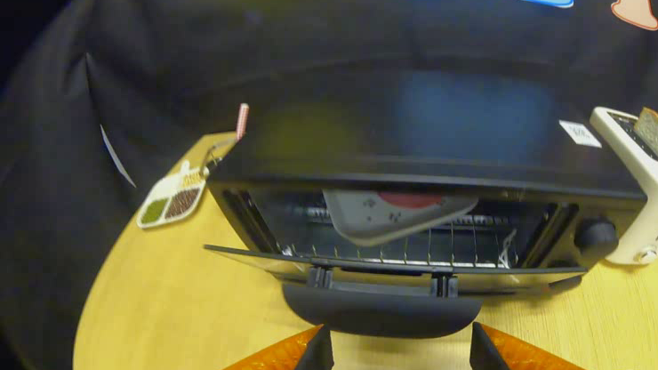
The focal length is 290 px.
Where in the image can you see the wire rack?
(452,249)

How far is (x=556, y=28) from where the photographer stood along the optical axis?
1.202 feet

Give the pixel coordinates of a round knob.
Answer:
(596, 234)

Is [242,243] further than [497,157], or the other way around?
[242,243]

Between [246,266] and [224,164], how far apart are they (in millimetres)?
174

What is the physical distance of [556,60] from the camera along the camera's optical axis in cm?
41.5

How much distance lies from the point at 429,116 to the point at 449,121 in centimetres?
1.9

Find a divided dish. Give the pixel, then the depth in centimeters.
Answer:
(172, 200), 48.4 centimeters

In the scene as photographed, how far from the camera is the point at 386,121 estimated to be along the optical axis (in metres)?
0.22

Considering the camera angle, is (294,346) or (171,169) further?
(171,169)

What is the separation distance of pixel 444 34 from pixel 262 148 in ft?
1.56

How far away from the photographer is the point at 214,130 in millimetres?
716

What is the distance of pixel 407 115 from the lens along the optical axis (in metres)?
0.23

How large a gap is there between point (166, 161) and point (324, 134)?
0.58 meters

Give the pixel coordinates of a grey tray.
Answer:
(381,218)

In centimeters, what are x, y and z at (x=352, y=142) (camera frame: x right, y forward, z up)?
(1.6, 20.0, 3.4)

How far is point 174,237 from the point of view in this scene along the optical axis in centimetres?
39.8

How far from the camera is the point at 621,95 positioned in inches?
15.30

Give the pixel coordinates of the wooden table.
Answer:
(167,316)

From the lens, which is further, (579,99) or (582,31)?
(579,99)

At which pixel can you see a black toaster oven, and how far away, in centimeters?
[433, 156], 17.2 centimeters

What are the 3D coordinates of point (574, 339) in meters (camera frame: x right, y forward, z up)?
(0.227, 0.158, -0.172)

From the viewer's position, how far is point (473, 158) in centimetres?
16.3
